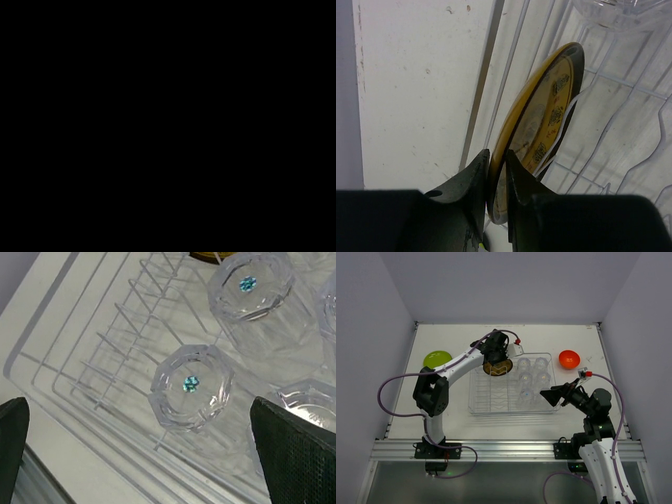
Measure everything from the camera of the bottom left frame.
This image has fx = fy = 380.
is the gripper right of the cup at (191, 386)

no

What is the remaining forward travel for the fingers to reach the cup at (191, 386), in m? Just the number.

0.065

